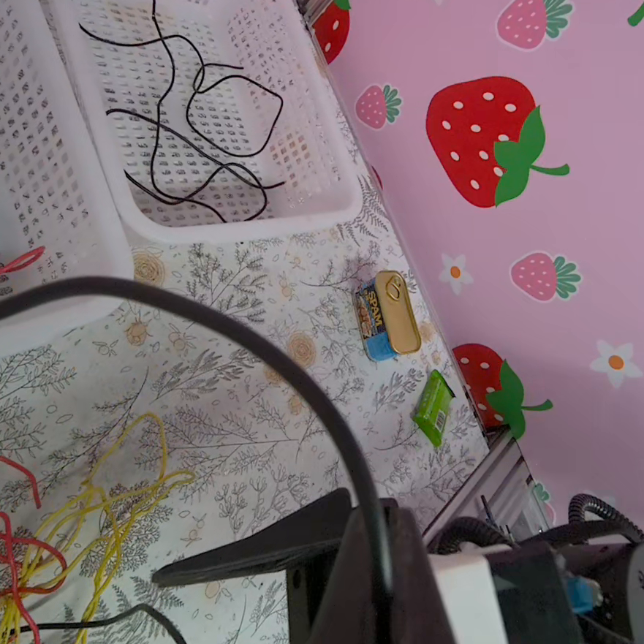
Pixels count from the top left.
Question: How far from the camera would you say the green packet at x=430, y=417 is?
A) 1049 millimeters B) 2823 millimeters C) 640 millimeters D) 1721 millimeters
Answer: C

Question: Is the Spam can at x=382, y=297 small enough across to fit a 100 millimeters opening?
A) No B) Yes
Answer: B

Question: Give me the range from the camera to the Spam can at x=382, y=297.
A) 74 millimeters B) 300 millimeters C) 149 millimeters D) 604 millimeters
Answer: D

